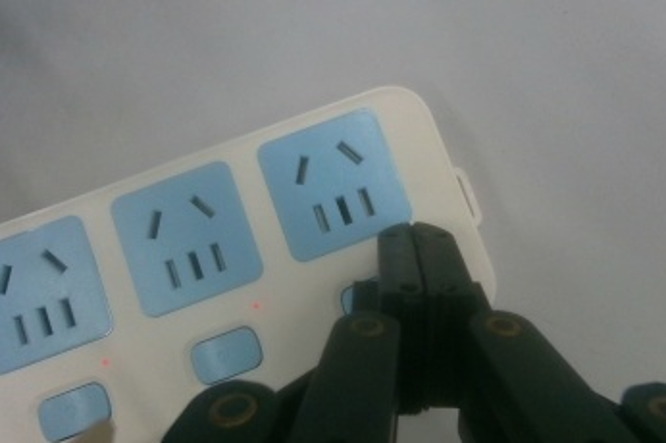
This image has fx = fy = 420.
Prompt: Grasp planning: width of the blue switch located at <76, 409>, in centimeters? Leave out the unit.
Response: 1

Prompt: camera to the power strip located at <153, 291> distance pls
Give it in centimeters. Leave out the unit.
Response: 11

Prompt: How long is the blue switch located at <76, 409>, as best you can tell, in centimeters? Leave out the unit.
Response: 2

Prompt: How far does the camera sit from the blue switch located at <76, 409>, in centimeters? Leave out the unit.
Response: 11

